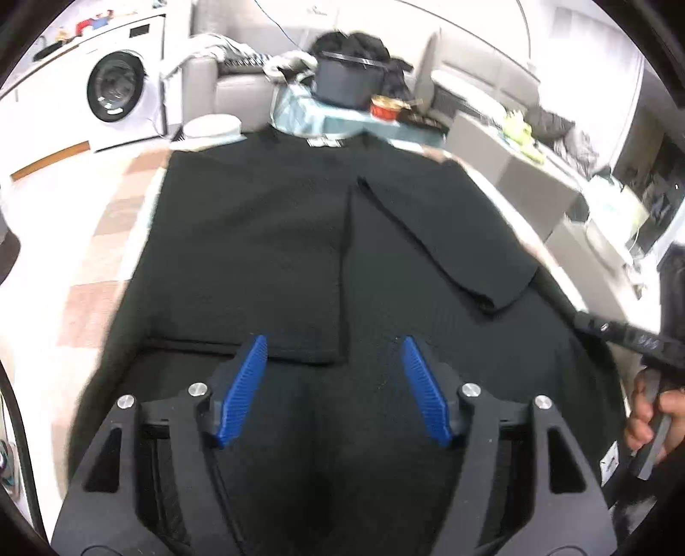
Operator: In the actual world, pixel (x=452, y=267) is how far from the sleeve @ (x=445, y=243)? Answer in a sentence.
Robot: It comes to 3.0 cm.
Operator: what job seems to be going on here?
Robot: it looks like someone is folding a dark piece of clothing on a table using hand-held grippers.
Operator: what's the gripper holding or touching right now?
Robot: it doesn't look like it's gripping anything, its open jaws are just over the dark cloth.
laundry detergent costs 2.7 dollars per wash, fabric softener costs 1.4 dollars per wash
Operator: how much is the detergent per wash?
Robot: 2.7 dollars
Operator: distance camera the spot @ (x=349, y=84)
Answer in a sentence.
Robot: I'd say 95.6 cm.
Operator: The red bowl @ (x=385, y=108) is how far from the spot @ (x=349, y=84)? Tell me briefly.
Robot: Close to 19.7 cm.
Operator: Between the red bowl @ (x=385, y=108) and pixel (x=275, y=335), which is further from where the shot was taken? Answer in a sentence.
Robot: I'd go with the red bowl @ (x=385, y=108).
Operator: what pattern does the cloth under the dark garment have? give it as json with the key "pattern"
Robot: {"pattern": "checked"}
